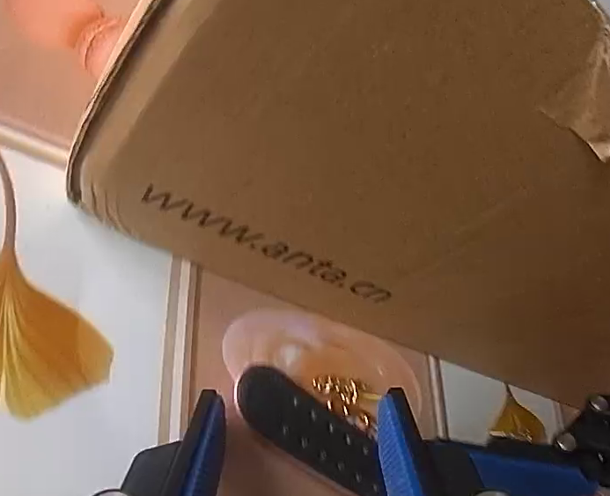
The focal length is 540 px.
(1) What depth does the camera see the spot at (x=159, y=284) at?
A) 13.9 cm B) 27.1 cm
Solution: A
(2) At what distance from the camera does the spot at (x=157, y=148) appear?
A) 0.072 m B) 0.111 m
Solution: B
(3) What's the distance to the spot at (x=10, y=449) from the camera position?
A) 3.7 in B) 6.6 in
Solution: A
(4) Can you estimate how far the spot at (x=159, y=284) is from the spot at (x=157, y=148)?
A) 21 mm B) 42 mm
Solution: B
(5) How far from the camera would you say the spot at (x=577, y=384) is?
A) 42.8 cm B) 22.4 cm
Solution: B
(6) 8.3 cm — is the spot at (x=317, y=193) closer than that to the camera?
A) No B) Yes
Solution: A
